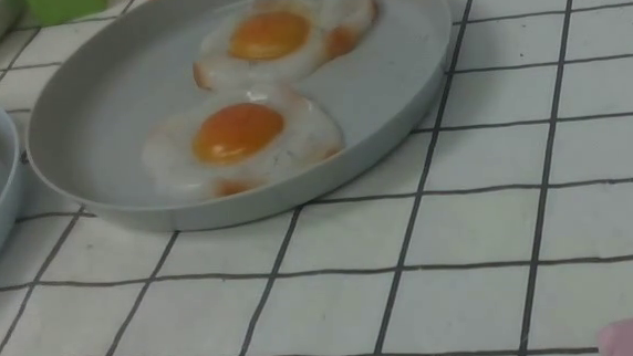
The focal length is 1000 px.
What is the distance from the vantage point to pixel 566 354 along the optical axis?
295mm

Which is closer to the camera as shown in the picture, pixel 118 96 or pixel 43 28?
pixel 118 96

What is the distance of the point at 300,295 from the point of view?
1.157 ft

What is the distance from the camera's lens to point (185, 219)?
392 mm

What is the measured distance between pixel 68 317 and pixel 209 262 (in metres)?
0.054

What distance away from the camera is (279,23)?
490 mm

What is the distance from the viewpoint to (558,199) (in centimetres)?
35.0

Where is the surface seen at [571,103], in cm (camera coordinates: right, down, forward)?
(10.0, -3.0, 39.1)

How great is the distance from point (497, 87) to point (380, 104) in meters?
0.049

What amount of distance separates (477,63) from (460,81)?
0.013m

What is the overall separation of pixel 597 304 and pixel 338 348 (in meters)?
0.086

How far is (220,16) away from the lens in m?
0.517

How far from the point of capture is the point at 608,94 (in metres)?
0.387

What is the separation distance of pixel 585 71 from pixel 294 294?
152 millimetres

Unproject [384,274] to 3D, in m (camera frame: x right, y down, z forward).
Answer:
(0.023, 0.033, 0.348)

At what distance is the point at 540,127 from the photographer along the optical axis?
15.12 inches

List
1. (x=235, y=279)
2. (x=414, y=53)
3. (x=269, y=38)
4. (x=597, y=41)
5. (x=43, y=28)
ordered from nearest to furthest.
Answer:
(x=235, y=279) → (x=597, y=41) → (x=414, y=53) → (x=269, y=38) → (x=43, y=28)

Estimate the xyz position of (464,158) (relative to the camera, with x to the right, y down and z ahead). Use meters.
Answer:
(0.056, -0.008, 0.384)

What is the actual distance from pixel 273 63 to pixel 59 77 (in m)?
0.097

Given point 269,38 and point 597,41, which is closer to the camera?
point 597,41

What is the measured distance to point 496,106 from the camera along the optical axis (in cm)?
40.3

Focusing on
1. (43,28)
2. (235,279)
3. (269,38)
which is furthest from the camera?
(43,28)

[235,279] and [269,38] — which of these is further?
[269,38]
